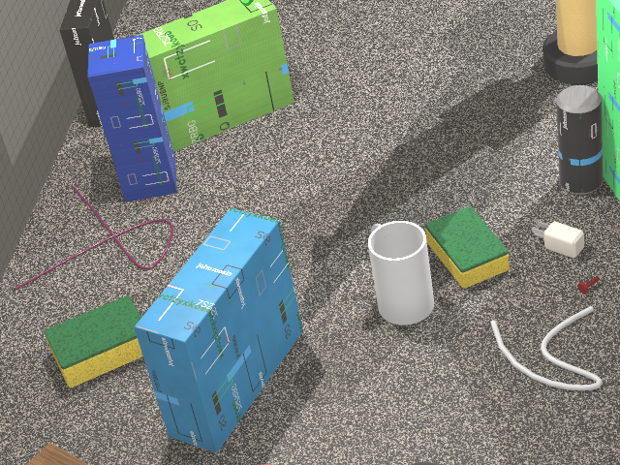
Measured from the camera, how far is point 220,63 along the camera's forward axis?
77.23 inches

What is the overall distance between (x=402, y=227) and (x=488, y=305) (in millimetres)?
137

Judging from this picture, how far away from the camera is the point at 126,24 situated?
7.441 ft

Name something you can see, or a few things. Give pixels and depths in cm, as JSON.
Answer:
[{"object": "plug", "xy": [561, 238], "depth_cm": 173.4}]

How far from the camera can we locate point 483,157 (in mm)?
1907

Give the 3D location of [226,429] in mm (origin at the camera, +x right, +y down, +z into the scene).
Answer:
(-91, 214, 1606)

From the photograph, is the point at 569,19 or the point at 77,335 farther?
the point at 569,19

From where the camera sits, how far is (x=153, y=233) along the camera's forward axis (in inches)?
74.36

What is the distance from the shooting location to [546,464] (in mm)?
1524

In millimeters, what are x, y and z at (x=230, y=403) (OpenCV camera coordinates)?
(-86, 185, 1600)

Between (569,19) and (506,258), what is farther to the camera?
(569,19)

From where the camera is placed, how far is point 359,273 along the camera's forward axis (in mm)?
1778

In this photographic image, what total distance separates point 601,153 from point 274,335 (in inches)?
18.41

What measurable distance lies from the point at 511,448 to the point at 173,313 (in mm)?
379

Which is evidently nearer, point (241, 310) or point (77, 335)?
point (241, 310)

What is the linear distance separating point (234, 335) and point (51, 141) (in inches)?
34.69

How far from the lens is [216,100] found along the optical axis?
1.99 meters

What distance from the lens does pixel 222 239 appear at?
1.59 m
